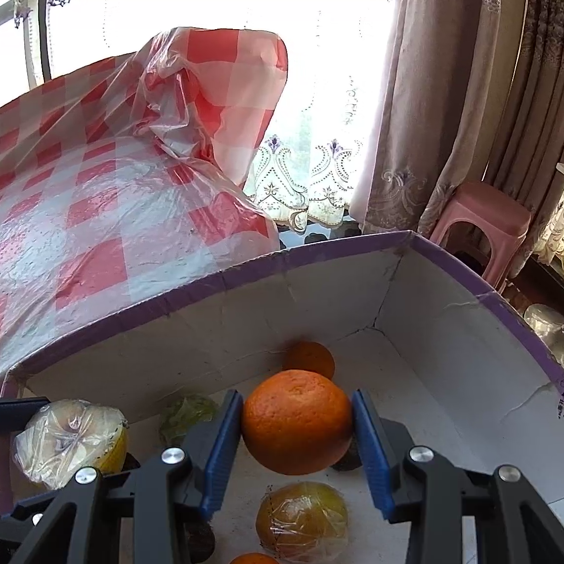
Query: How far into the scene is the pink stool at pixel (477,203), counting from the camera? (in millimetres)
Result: 794 millimetres
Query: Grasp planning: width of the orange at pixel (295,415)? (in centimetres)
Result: 4.1 centimetres
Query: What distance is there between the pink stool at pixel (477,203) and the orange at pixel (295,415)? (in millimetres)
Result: 984 millimetres
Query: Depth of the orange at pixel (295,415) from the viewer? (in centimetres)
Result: 10.2 centimetres
